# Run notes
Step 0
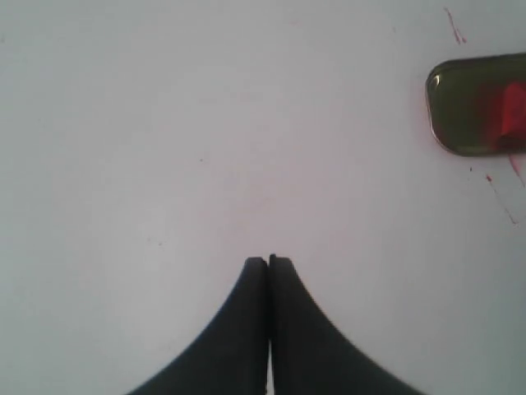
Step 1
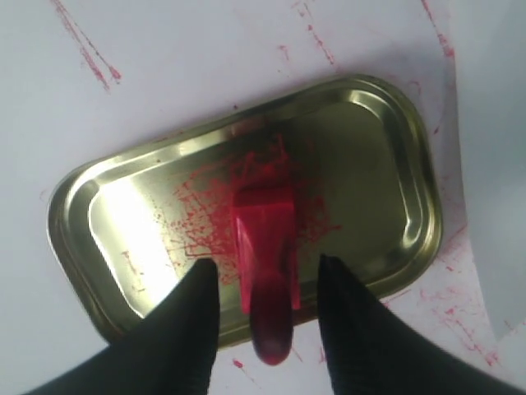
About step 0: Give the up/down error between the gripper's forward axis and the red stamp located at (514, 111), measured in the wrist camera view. Looks like 0.6 cm up.
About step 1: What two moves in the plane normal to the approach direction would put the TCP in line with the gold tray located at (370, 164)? 3.8 cm to the right and 2.4 cm up to line up with the gold tray located at (370, 164).
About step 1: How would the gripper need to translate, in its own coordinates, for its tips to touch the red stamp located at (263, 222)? Should be 0.1 cm to the left, 1.2 cm up and 1.8 cm forward.
